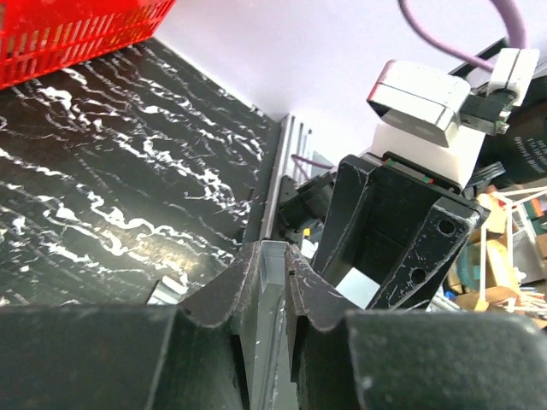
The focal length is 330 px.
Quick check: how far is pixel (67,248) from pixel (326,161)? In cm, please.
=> 63.4
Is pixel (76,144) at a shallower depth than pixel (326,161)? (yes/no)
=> yes
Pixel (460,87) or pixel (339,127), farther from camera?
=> pixel (339,127)
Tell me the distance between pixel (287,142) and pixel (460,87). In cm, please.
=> 65.6
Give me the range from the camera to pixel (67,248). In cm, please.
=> 40.3
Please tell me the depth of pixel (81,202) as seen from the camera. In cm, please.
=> 43.6
